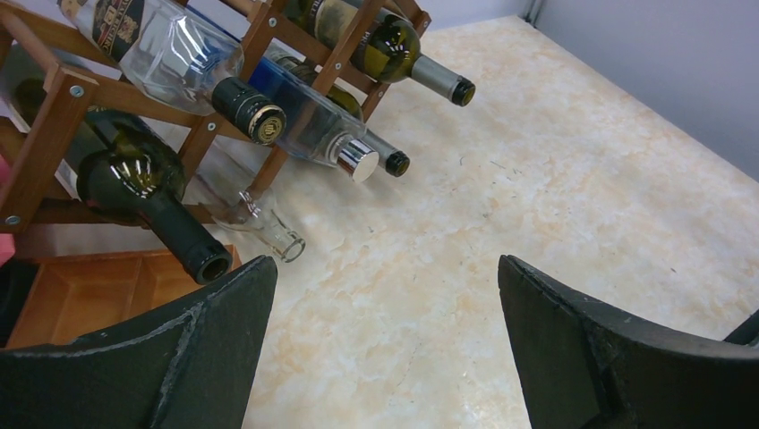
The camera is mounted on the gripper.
Is the wine rack at x=35, y=200 sitting left or right of the fingertips? left
Is the black cap at x=241, y=103 sitting left or right of the fingertips? left
What depth does the camera see the wine rack at x=35, y=200 at? (in meters) Leave out the unit. 0.268
How far ahead along the tool axis is the wine bottle at x=388, y=57 from the TCP? (in meters) Leave out the unit. 0.332
If I'm looking through this camera, how far away is the black cap at x=241, y=103? (in meters) Leave out the unit. 0.251
